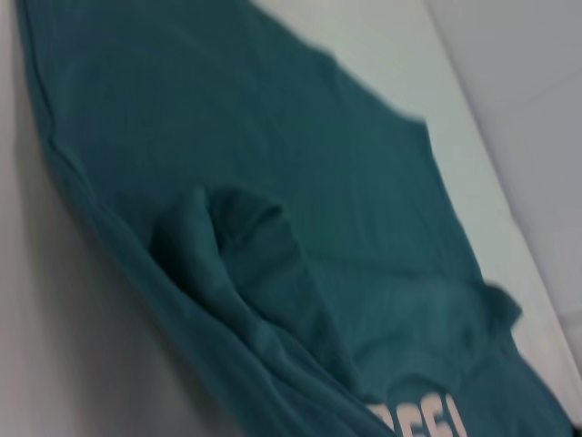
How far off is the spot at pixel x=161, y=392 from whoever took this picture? 0.240 meters
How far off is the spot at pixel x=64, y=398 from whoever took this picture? 0.206 meters
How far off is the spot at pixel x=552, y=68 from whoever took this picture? 0.916 meters
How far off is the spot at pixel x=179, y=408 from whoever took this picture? 0.244 meters
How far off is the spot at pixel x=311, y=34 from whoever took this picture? 0.549 meters
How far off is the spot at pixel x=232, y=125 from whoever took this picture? 0.369 meters
